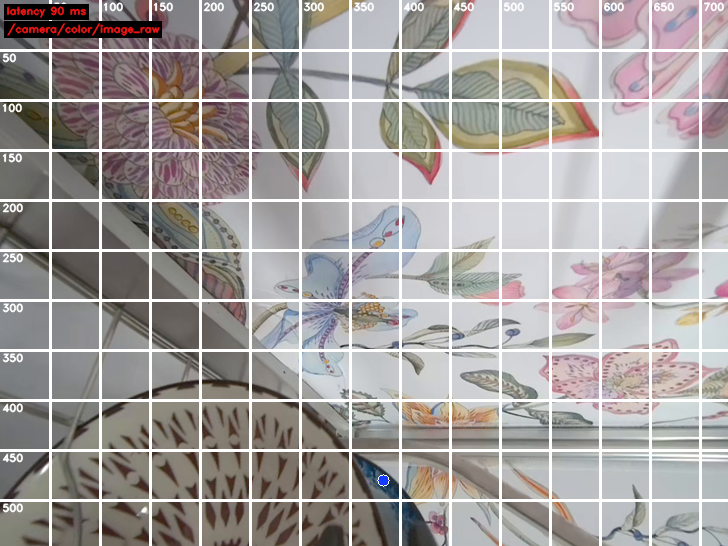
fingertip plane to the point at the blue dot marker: 7.1 centimetres.
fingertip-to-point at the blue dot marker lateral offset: Right: 0.6 centimetres.
